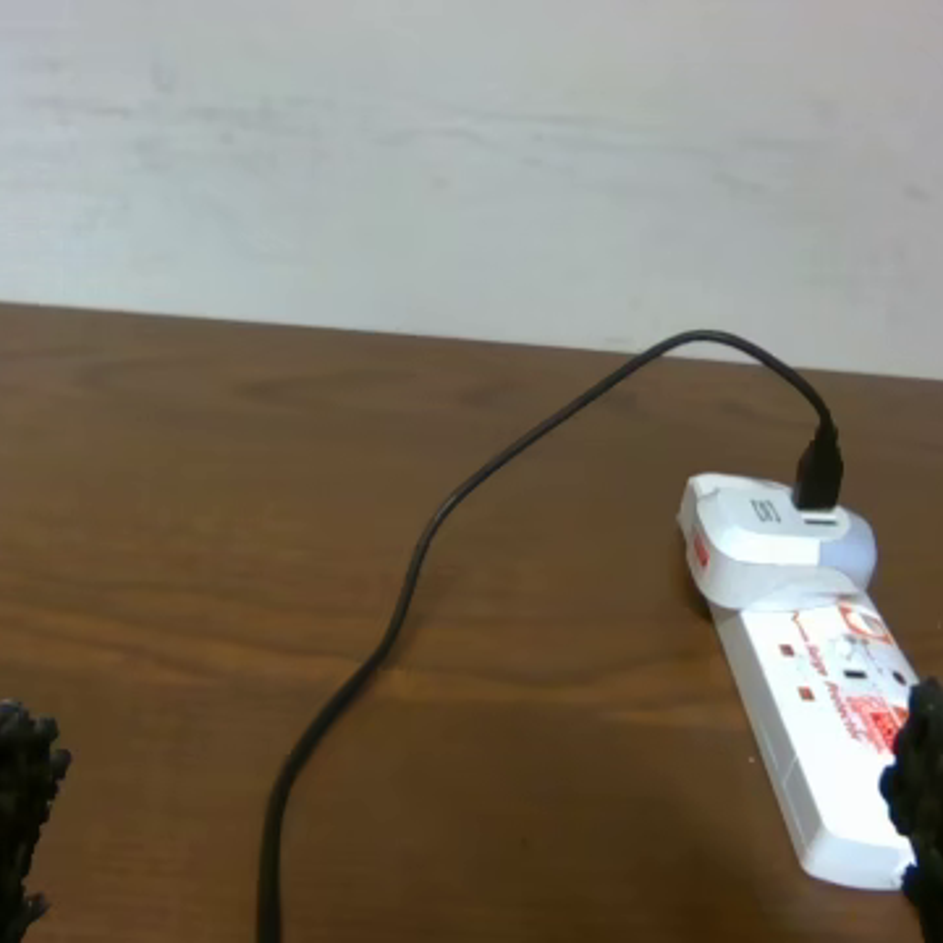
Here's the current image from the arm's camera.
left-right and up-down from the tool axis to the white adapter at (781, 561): 0.125 metres to the right, 0.096 metres down
